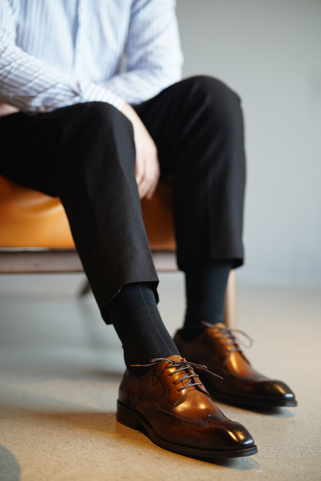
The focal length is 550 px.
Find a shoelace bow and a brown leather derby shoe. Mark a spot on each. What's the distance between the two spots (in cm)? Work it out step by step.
Shoelace bow: pixel (181, 368), depth ≈ 85.6 cm
Brown leather derby shoe: pixel (180, 412), depth ≈ 81.5 cm
Difference in the image plane ≈ 5.6 cm
Depth difference = 85.6 - 81.5 = 4.1 cm
Straight-line distance = √(difference in the image plane² + depth difference²) = √(5.6² + 4.1²) = 6.9 cm
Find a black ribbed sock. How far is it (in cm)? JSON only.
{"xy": [139, 325], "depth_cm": 87.7}
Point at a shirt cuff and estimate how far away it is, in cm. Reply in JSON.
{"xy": [99, 94], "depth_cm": 109.7}
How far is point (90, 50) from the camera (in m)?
1.38
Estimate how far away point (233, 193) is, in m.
1.10
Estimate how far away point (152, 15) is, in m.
1.44
